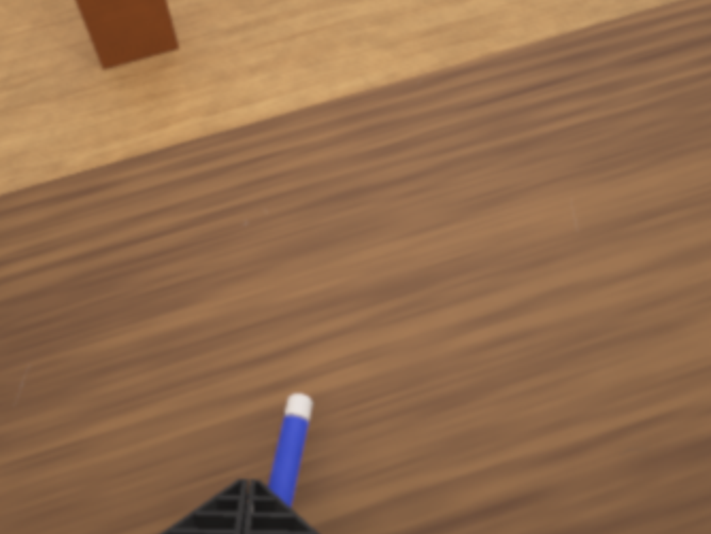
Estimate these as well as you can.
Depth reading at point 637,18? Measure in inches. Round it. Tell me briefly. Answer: In camera coordinates, point 637,18 has a depth of 14 inches.
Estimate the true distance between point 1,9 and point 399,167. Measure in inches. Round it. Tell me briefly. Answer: Measured point to point, point 1,9 and point 399,167 are 82 inches apart.
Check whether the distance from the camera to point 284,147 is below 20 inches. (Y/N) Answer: Y
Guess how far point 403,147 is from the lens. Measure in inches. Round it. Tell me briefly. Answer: The estimated depth of point 403,147 from the camera is 11 inches.
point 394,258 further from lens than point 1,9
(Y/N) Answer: N
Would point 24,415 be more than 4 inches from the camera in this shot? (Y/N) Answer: Y
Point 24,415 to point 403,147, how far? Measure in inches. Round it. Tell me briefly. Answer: The 3D distance between point 24,415 and point 403,147 comes to 8 inches.
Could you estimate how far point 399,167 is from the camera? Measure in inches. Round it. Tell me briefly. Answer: The distance from the camera to point 399,167 is 11 inches.
